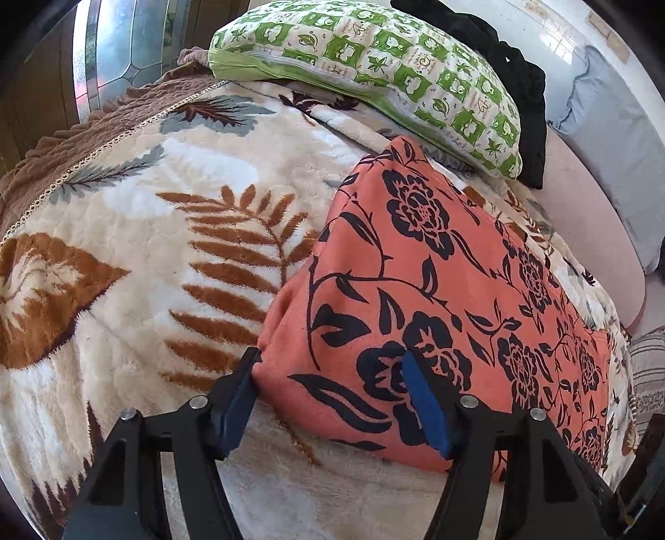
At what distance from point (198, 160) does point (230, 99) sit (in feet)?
0.52

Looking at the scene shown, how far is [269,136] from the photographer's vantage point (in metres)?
0.22

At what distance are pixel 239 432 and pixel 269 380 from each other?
2.7cm

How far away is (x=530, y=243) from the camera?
0.920ft

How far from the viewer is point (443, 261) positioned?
0.17 metres

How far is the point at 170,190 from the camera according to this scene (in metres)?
0.16

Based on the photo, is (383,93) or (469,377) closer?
(469,377)

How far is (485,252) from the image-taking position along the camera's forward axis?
0.20 meters

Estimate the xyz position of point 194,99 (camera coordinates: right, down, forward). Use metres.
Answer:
(-0.182, -0.248, 0.234)

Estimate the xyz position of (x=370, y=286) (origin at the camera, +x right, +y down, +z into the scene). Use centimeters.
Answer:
(2.0, 0.1, 12.9)

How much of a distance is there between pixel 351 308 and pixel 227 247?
86mm

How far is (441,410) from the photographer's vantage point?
2.75 inches

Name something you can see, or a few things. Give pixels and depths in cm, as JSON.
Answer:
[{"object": "plush leaf-patterned blanket", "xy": [145, 249], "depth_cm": 12.9}, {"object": "orange black-flowered cloth", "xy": [437, 299], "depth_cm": 14.5}]

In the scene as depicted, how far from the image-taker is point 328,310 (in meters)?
0.12

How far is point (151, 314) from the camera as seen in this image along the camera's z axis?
0.11 m

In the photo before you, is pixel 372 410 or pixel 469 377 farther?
pixel 469 377

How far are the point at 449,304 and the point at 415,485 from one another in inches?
4.47

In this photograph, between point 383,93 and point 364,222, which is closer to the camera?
point 364,222
